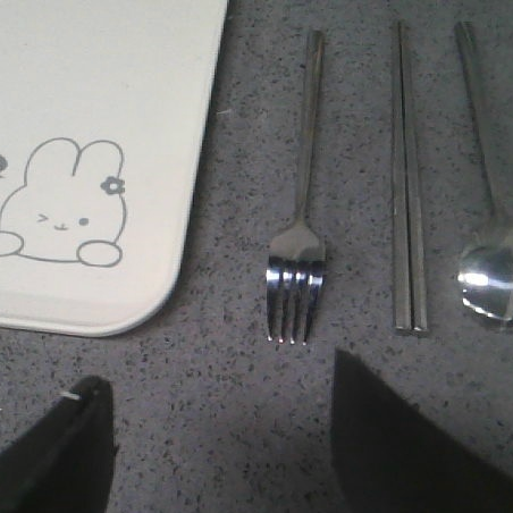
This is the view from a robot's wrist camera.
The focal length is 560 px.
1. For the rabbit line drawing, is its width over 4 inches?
No
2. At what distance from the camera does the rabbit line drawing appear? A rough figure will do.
10 inches
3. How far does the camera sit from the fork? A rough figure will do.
10 inches
